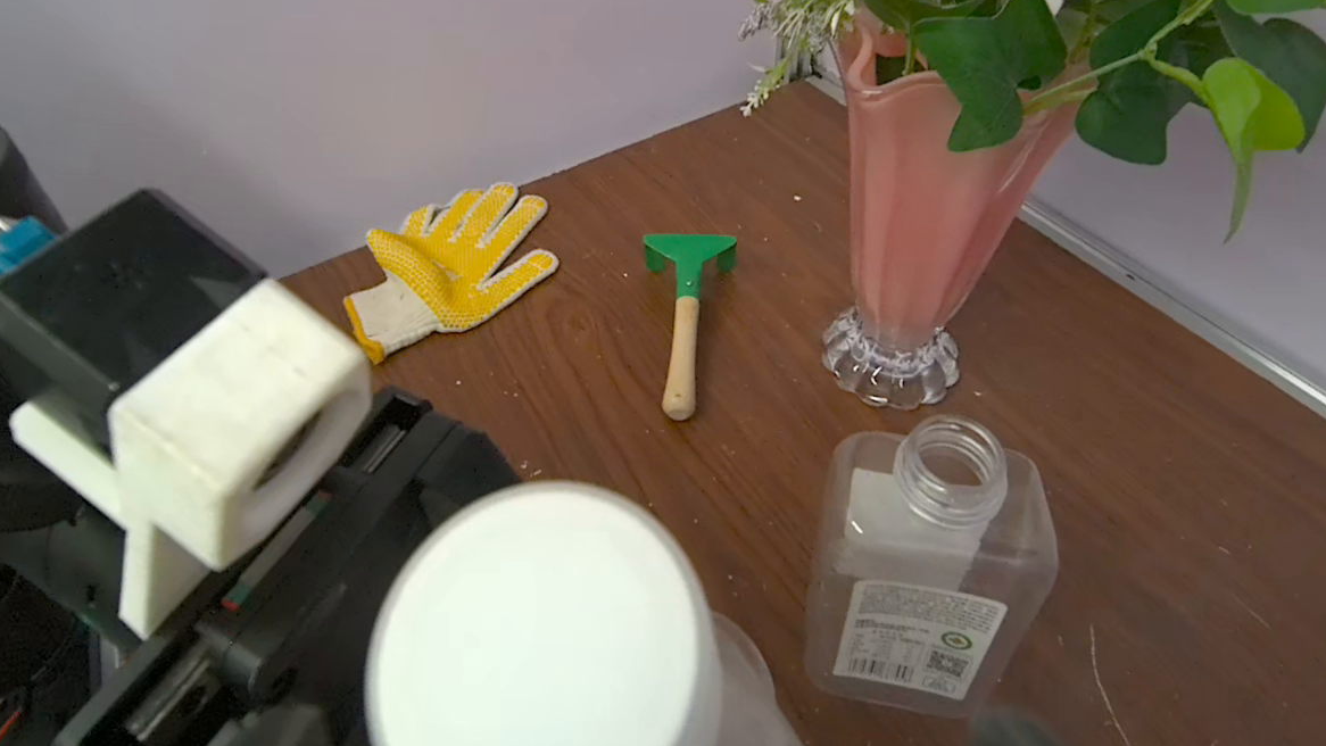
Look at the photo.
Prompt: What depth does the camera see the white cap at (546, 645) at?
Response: Close to 0.077 metres.

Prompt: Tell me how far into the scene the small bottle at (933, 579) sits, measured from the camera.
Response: 0.311 metres or so.

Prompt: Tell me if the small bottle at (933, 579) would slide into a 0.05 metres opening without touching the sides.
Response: nope

